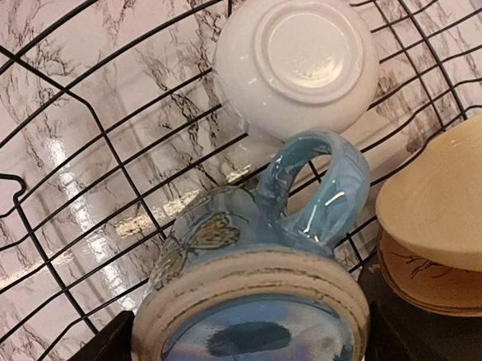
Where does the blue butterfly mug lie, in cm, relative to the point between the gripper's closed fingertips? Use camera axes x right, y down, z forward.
(0.0, -1.9, -2.1)
